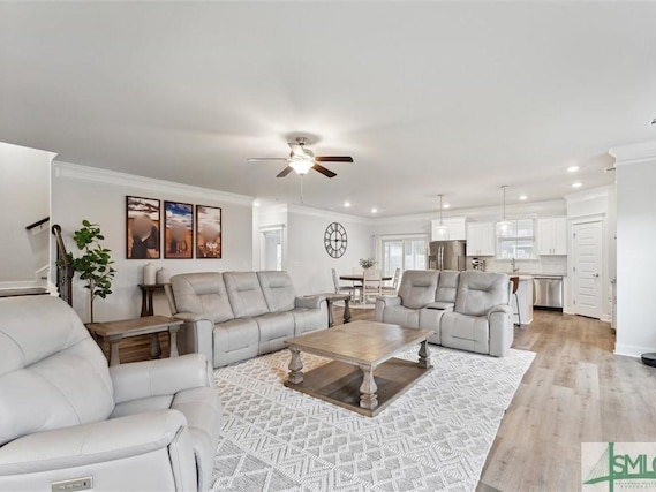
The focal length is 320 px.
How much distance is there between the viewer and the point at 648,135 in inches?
137

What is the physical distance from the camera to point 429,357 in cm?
354

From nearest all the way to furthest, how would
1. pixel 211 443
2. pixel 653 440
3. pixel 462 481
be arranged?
pixel 211 443, pixel 462 481, pixel 653 440

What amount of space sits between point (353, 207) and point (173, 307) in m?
5.56

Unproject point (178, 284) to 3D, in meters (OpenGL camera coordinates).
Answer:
(-1.84, -0.47, -3.95)

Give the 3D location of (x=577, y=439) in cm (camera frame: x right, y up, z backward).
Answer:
(168, -130, -214)

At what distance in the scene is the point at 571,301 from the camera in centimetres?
680

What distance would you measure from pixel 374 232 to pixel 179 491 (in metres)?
10.0

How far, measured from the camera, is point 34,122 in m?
3.18

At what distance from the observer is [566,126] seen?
3.22 metres

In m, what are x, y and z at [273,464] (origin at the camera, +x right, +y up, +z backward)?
(-0.33, -1.32, -1.93)

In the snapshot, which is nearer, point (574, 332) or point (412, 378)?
point (412, 378)

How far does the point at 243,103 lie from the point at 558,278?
752cm

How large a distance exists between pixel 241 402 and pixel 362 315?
416cm

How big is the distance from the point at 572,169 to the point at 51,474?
623 centimetres

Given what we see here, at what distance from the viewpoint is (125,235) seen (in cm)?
523

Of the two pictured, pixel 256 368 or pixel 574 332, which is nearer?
pixel 256 368

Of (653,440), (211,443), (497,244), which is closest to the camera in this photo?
(211,443)

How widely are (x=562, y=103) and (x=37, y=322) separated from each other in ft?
12.9

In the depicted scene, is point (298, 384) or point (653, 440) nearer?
point (653, 440)

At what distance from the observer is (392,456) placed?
1993 millimetres

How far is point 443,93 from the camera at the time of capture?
2.59 metres

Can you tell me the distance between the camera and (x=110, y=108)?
288 cm
